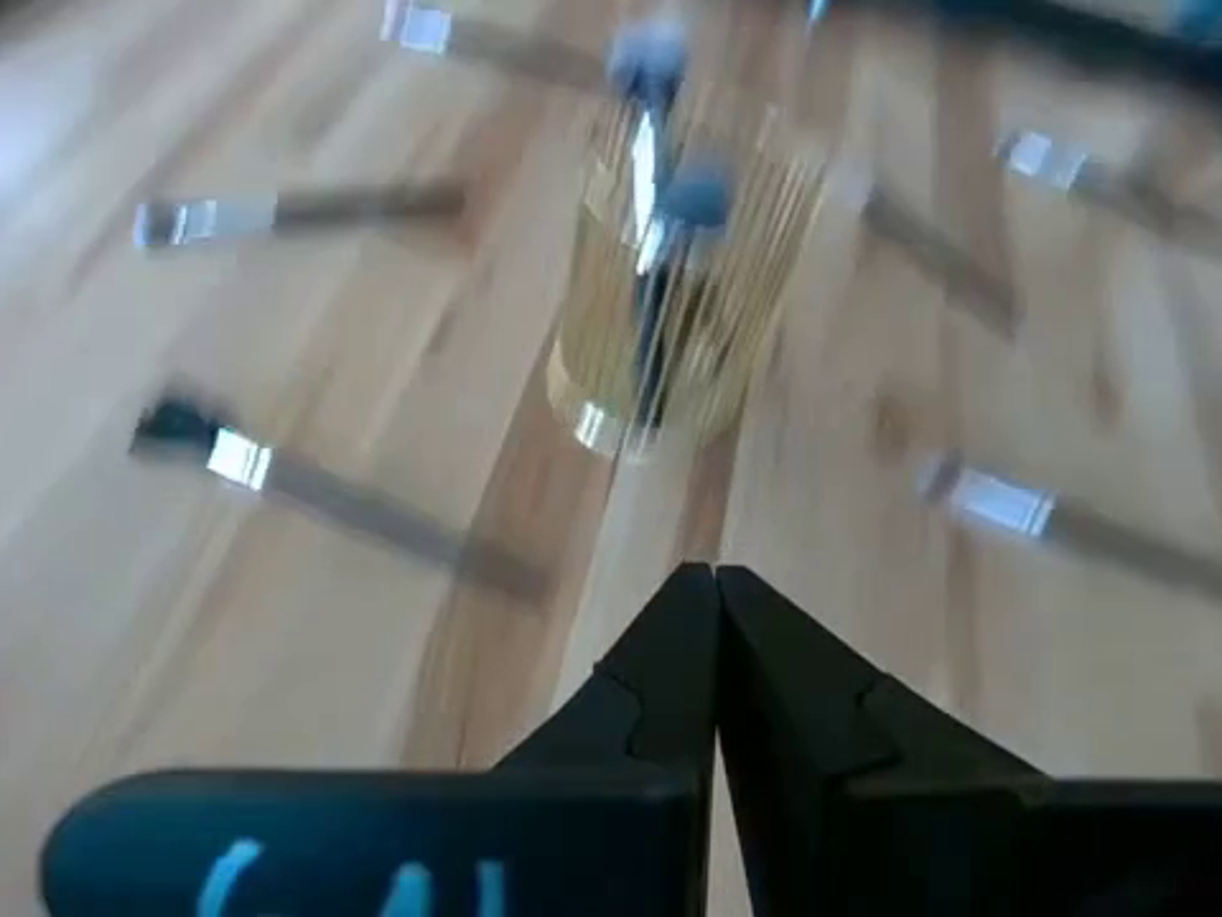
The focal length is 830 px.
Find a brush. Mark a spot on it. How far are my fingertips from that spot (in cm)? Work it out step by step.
Where the fingertips would meet: at (727, 609), depth ≈ 11.0 cm
Brush: at (176, 225), depth ≈ 34.9 cm
Forward = object depth − fingertip depth = 34.9 − 11.0 = 23.9 cm
Right of the fingertips ≈ -21.2 cm
Down from the fingertips ≈ -12.1 cm
Total distance = √(forward² + right² + down²) = √(23.9² + (-21.2)² + (-12.1)²) = 34.2 cm
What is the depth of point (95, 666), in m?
0.240
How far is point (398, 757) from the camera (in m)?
0.241
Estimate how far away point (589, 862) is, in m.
0.035
